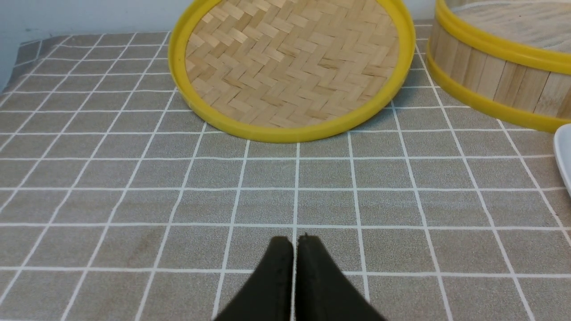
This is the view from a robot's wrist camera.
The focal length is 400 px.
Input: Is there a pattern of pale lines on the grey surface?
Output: Yes, a grid.
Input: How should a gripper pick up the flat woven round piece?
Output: Pinch it gently by its rim.
Input: Need depth of pixel <222, 92> from the camera.
Output: 386 millimeters
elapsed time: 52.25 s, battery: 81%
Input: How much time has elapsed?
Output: The elapsed time is 52.25 s.
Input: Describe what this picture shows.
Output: A dark gripper points over a grey surface with a white grid, with a yellow-rimmed woven round piece and a similar yellow-edged round container at the back, and part of a white object at the right edge.
Input: ok so pixel <507, 155> and the woven lid at <292, 66>, which one is further away from the camera in this shot
Output: The woven lid at <292, 66>
